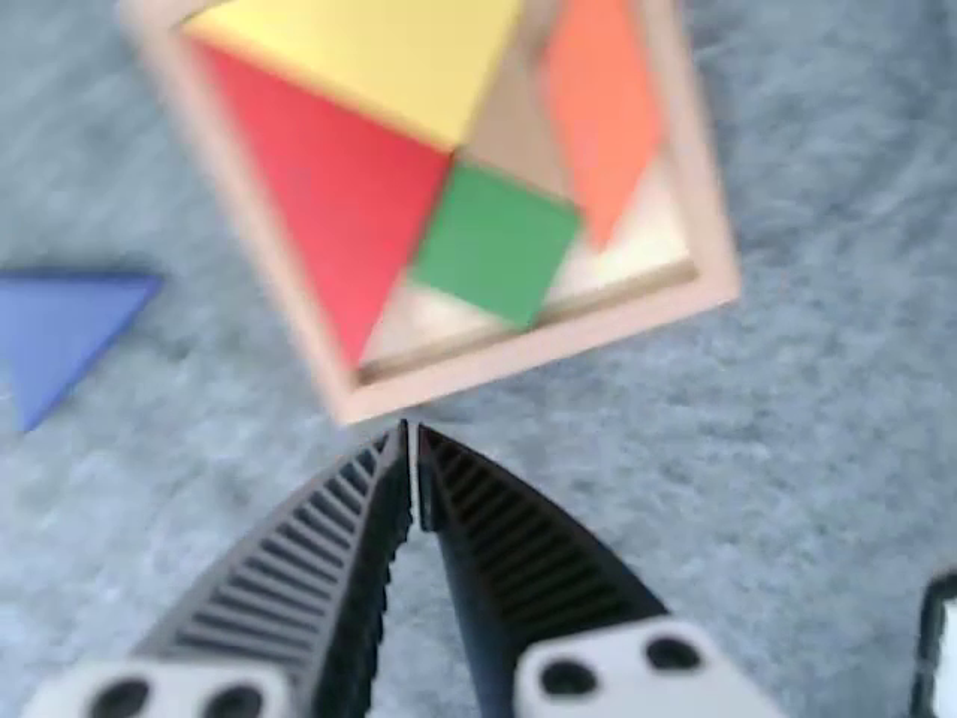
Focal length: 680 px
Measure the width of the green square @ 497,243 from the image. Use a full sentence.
Side to side, the width of the green square @ 497,243 is about 3.5 centimetres.
